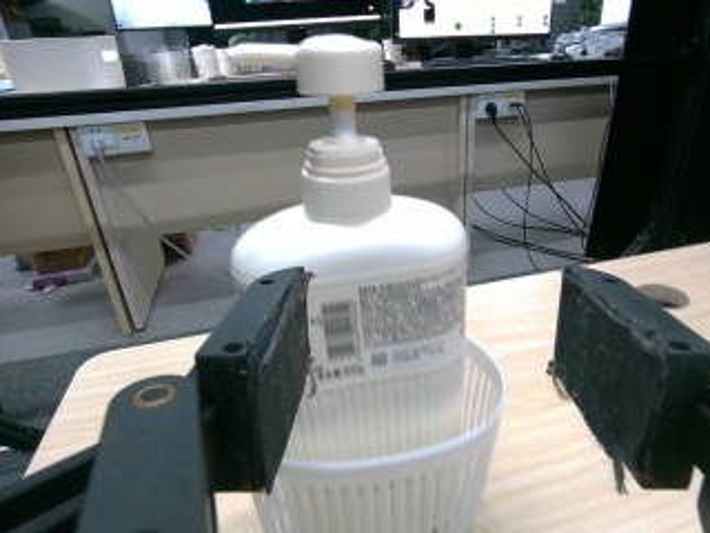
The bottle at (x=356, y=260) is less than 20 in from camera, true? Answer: yes
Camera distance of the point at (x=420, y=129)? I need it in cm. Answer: roughly 154.8 cm
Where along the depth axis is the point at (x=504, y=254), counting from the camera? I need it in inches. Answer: roughly 75.1 in
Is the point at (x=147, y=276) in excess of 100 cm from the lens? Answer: yes
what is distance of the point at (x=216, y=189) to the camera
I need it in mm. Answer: roughly 1520 mm
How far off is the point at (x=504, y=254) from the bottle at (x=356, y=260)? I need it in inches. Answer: roughly 72.1 in
